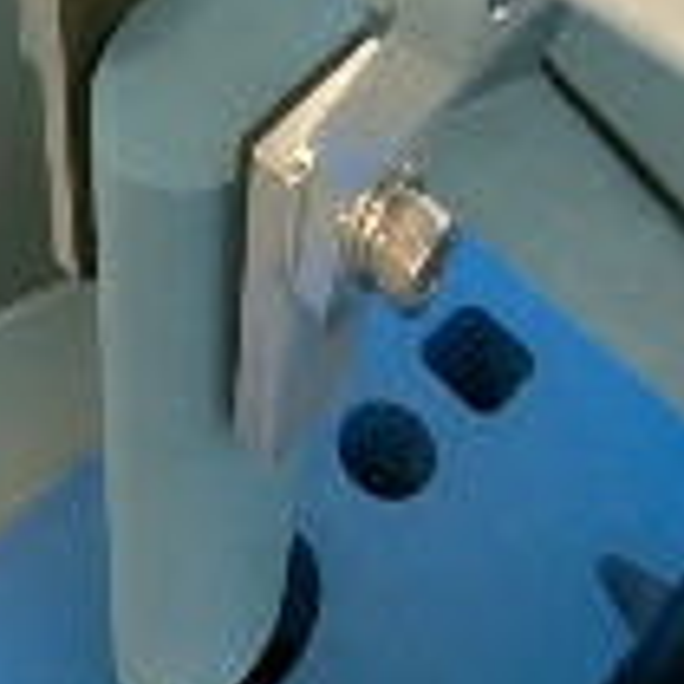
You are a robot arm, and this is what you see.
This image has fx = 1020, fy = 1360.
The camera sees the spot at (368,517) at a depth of 22.6 cm.
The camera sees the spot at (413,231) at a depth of 11.2 cm.
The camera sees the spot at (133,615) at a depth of 17.4 cm.
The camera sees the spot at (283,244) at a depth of 11.8 cm.
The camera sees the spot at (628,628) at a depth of 22.0 cm.
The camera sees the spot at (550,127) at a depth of 39.3 cm.
